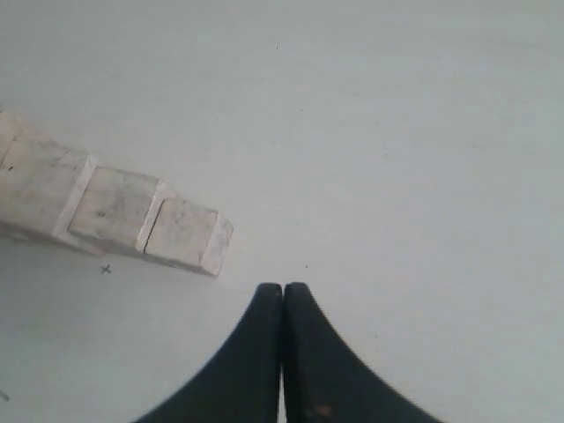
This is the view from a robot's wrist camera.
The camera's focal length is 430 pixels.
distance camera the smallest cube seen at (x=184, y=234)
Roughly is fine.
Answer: Around 27 centimetres
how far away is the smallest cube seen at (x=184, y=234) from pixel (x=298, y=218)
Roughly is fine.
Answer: Around 8 centimetres
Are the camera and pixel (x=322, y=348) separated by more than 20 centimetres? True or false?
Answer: False
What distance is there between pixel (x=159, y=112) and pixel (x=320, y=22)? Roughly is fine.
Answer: Around 16 centimetres
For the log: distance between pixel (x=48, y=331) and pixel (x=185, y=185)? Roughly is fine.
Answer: Around 14 centimetres
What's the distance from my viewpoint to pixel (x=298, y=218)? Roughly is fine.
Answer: Around 30 centimetres
